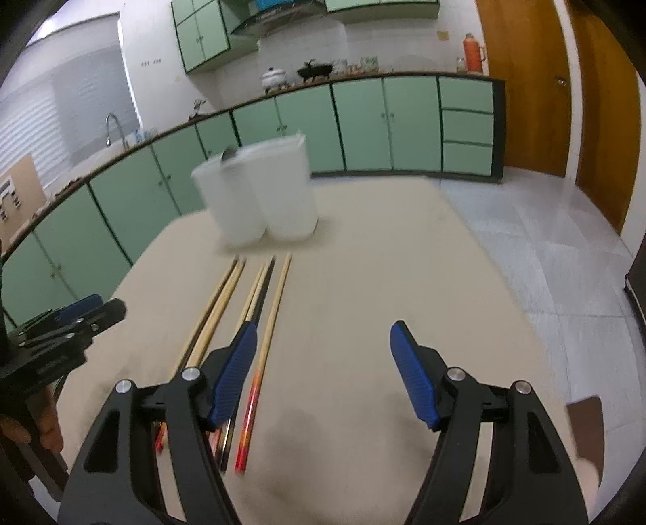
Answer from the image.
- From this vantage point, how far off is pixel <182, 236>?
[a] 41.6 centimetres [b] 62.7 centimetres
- a
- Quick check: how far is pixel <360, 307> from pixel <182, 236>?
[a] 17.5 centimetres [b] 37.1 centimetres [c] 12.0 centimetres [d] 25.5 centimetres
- b
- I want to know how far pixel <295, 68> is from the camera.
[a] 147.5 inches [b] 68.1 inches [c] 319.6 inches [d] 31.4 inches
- b
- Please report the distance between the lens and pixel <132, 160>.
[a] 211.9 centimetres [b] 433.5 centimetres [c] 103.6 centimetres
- c
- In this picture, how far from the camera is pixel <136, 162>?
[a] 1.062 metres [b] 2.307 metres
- a
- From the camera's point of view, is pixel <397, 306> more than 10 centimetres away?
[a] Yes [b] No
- a
